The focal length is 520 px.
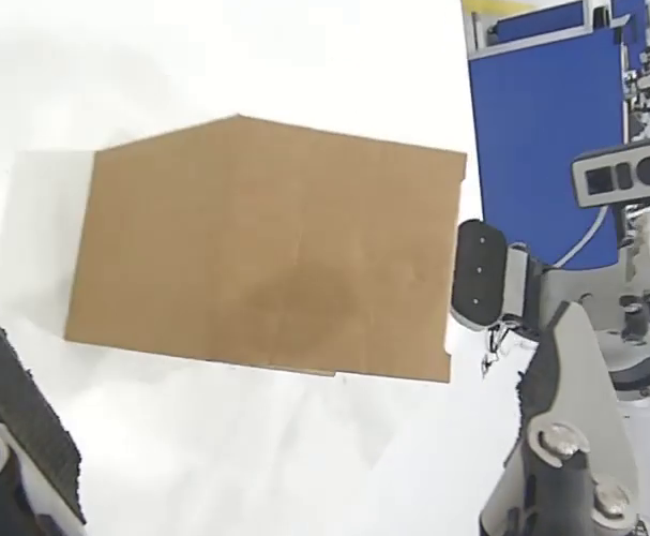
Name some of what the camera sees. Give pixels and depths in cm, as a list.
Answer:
- carton [267,248]: 16.4 cm

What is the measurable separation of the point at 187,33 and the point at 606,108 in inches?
39.19

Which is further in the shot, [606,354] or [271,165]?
[606,354]

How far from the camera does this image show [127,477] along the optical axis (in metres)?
0.22

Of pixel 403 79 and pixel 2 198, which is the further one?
pixel 403 79

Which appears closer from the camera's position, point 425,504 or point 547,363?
point 547,363

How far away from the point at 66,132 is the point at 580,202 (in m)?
0.30

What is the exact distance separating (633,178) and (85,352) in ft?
1.06

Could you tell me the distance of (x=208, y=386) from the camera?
26.2 centimetres

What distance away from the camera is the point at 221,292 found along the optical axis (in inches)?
6.49

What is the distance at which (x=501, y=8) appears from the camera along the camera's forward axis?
3.10 m

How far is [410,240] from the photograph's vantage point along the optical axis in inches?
6.48

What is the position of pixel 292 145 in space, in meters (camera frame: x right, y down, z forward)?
(-0.010, -0.039, 0.165)

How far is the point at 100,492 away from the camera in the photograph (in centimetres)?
20.7

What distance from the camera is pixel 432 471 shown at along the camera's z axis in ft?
1.72

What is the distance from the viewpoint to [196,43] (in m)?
0.26

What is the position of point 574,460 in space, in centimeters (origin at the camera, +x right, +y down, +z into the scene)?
(4.2, 3.2, 8.5)

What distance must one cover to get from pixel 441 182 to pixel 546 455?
3.93 inches
